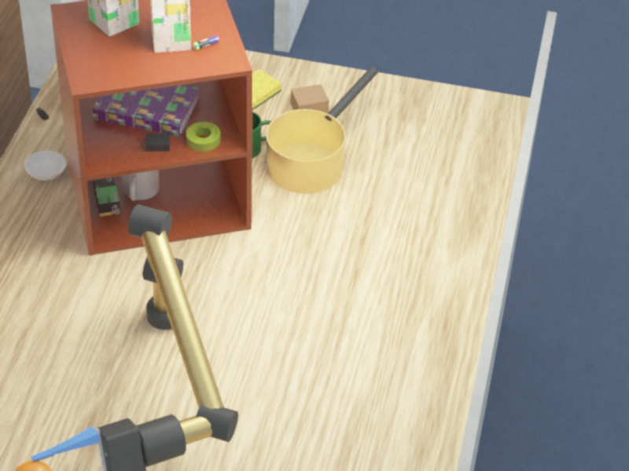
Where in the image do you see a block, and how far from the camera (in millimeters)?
(157, 142), 2964 millimeters

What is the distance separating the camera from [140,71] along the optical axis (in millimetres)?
2829

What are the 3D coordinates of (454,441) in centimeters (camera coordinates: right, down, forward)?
(25.5, 37.7, 275.8)

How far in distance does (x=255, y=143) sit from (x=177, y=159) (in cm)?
34.4

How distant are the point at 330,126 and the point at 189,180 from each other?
329mm

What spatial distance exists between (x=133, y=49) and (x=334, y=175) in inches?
22.30

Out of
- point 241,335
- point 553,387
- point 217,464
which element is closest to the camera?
point 217,464

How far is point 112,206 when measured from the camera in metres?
3.12

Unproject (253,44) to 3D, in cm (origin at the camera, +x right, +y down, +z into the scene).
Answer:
(-19.5, -61.3, 483.6)

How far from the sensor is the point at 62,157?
127.62 inches

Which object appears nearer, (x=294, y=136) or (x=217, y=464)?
(x=217, y=464)

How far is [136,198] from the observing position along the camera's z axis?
123.76 inches

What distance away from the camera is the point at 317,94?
11.117 ft

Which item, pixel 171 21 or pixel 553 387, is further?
pixel 553 387

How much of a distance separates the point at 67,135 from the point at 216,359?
60.1 cm

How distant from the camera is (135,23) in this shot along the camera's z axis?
292.4 cm

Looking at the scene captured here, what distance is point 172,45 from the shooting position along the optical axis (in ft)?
9.39

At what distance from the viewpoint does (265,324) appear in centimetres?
294.8
